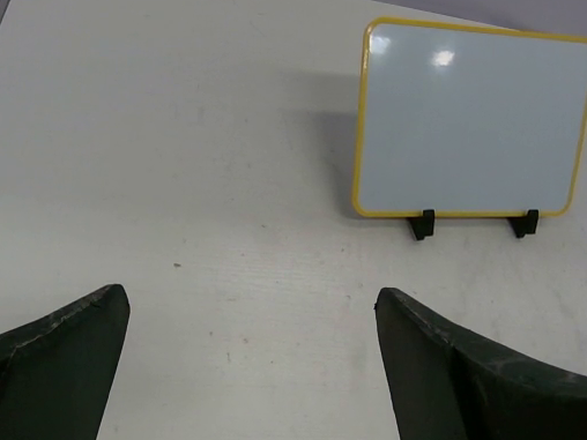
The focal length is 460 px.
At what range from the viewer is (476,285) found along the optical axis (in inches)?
21.31

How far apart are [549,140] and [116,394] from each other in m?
0.560

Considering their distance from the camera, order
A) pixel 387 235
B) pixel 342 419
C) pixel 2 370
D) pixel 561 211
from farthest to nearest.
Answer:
pixel 561 211 → pixel 387 235 → pixel 342 419 → pixel 2 370

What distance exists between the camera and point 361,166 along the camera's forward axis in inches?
20.14

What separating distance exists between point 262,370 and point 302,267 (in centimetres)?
12.0

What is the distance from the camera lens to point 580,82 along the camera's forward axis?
56.1 centimetres

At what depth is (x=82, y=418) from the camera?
0.112 meters

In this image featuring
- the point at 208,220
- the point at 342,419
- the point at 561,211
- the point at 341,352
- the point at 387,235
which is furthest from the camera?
the point at 561,211

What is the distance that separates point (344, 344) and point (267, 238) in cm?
14.1

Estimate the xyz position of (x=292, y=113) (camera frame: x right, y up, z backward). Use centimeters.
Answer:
(-0.1, 13.8, -60.0)

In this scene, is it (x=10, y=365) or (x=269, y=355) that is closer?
(x=10, y=365)

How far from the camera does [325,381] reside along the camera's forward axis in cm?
44.5

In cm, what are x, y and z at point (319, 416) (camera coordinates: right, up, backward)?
(2.5, -18.9, -42.7)

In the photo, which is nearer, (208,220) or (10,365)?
(10,365)

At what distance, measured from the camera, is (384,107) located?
506 millimetres

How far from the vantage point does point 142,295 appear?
0.441 meters

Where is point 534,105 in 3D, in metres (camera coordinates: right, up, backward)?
(0.281, 0.133, -0.552)

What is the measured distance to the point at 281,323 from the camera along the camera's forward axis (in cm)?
46.2

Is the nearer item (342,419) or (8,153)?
(342,419)

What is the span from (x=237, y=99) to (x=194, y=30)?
13.1 cm

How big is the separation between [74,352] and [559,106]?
23.95 inches

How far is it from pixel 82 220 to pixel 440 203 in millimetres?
403

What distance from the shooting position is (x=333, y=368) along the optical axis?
17.82 inches
